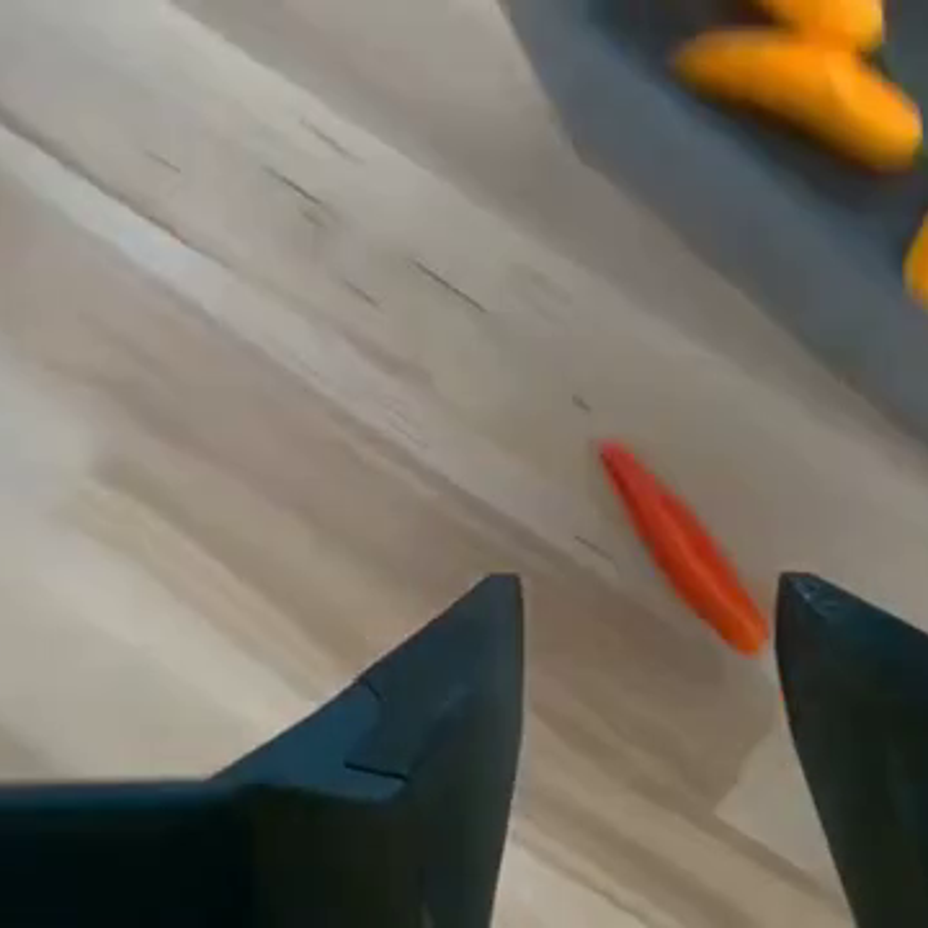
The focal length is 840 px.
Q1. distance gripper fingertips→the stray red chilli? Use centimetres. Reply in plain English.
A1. 8.2cm in a straight line.

